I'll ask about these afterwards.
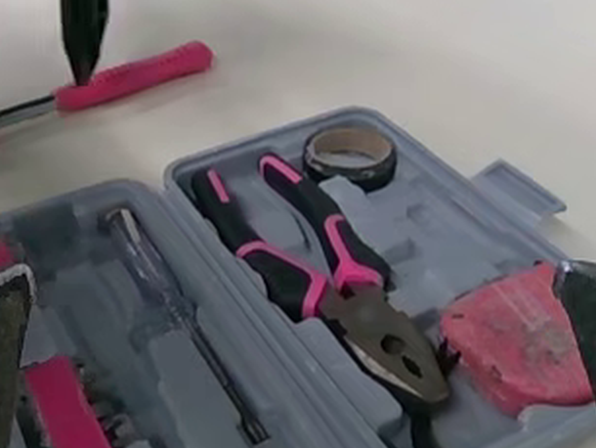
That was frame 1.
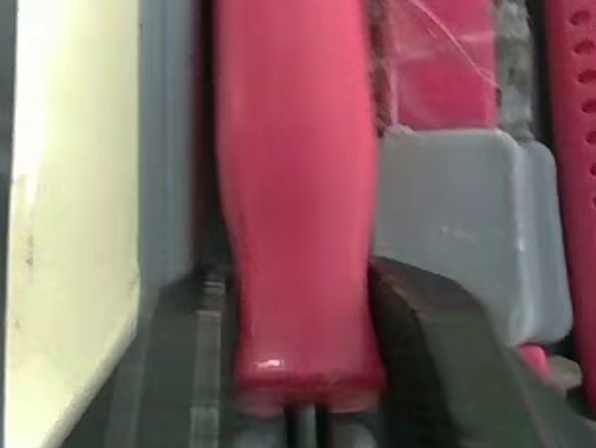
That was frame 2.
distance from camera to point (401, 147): 4.2 in.
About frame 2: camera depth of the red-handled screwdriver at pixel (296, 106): 3.8 in.
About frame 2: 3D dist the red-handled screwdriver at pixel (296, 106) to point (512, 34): 1.5 in.
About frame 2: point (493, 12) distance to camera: 4.5 in.
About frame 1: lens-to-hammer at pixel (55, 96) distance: 16.5 in.
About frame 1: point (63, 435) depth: 9.4 in.
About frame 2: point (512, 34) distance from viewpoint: 4.5 in.
